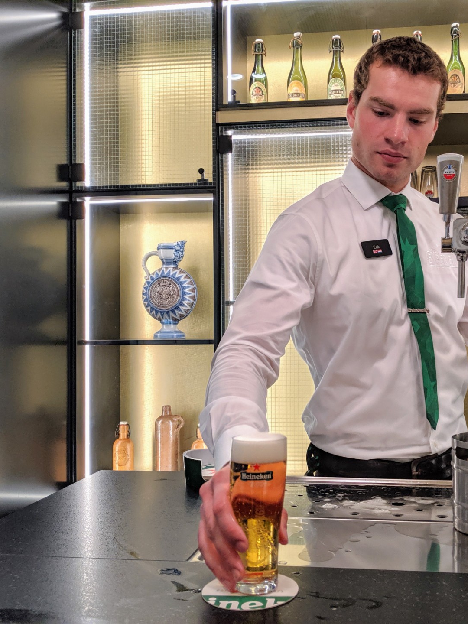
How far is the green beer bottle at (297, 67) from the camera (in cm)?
284.0
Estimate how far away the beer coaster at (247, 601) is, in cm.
61.1
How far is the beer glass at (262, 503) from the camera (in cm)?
65.9
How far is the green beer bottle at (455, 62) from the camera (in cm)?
270.9
